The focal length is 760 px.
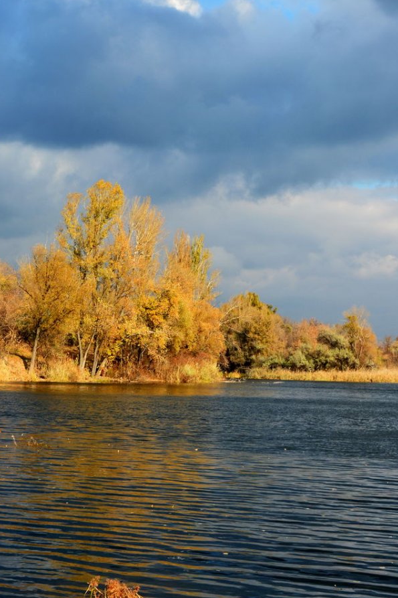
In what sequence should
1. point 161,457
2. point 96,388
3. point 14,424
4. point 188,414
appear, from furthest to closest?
1. point 96,388
2. point 188,414
3. point 14,424
4. point 161,457

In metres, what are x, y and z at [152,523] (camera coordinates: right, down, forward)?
(-0.89, 4.25, 14.76)

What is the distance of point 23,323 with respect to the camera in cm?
6863

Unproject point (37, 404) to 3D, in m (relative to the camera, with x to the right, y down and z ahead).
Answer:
(-8.79, 5.70, 41.59)

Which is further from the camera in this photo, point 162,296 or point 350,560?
point 162,296

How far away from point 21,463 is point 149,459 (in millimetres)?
4084

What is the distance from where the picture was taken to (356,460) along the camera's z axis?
2574 centimetres

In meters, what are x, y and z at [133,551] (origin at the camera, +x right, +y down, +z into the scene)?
(-1.07, 4.06, 12.56)

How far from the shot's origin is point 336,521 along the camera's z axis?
15831 mm

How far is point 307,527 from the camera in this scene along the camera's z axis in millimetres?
15124

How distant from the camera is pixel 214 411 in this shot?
1742 inches

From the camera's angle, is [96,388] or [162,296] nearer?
[96,388]

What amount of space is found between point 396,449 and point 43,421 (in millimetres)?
14512

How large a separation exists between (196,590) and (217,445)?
694 inches

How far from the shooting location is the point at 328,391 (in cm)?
7299

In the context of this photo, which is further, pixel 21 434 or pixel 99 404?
pixel 99 404

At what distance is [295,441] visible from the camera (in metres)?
30.6

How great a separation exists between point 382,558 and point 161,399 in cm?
3999

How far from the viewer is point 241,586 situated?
431 inches

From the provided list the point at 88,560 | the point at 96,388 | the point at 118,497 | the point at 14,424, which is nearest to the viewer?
the point at 88,560

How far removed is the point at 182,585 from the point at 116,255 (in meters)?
61.2

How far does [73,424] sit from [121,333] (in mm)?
38879

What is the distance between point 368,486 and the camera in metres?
20.5
